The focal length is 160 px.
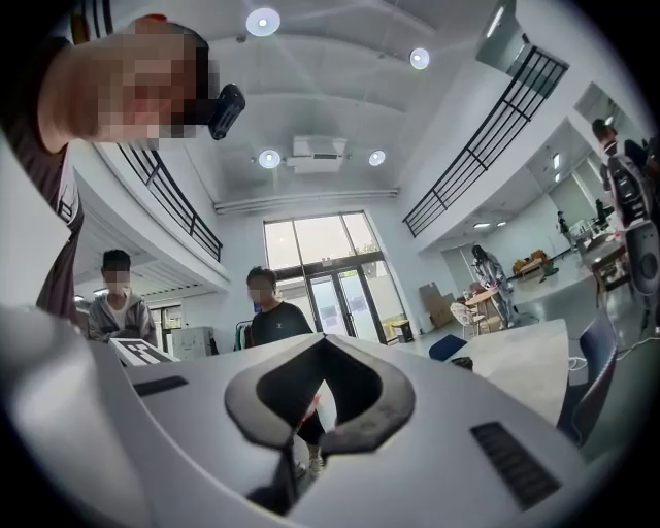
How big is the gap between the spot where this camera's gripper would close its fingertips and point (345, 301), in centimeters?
431.6

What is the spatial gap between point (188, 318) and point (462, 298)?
8260 millimetres

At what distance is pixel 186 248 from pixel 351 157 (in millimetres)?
5278

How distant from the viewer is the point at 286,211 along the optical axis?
4878 mm

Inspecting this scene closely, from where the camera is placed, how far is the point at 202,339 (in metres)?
2.533

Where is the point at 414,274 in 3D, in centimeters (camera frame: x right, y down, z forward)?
(269.4, 44.6, 458.8)

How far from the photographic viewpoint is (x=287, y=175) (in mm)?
4630

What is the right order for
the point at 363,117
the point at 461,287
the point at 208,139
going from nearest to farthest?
the point at 208,139
the point at 363,117
the point at 461,287

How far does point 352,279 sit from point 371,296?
2.453 feet

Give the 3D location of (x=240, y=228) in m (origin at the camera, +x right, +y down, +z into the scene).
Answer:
(-2.656, -0.975, 4.286)

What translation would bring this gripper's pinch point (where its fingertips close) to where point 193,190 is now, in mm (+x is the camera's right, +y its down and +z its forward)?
(-3102, -1671, 2618)

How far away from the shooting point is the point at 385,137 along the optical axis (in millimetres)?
4322

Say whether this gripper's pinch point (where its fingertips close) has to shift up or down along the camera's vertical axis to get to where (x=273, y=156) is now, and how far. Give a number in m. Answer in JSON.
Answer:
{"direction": "up", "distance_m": 2.667}

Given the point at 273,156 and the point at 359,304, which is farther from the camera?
the point at 359,304

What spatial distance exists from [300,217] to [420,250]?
164.00 inches

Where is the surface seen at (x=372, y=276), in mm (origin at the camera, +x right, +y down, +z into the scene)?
(1333, 492, 4649)

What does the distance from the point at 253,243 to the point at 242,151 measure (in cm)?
273.4

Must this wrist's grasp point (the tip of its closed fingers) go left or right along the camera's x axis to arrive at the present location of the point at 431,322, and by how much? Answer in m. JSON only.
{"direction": "right", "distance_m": 3.009}

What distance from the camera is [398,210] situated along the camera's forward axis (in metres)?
5.681

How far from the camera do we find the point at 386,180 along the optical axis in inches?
232.04

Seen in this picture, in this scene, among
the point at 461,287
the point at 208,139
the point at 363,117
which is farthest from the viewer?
the point at 461,287

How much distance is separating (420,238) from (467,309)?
359.9 cm

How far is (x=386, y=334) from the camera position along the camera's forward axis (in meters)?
3.987

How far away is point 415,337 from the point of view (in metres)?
3.776

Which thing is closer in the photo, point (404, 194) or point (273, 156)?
point (273, 156)

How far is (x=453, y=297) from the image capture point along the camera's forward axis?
436.8 centimetres

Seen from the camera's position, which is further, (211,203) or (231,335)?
(211,203)
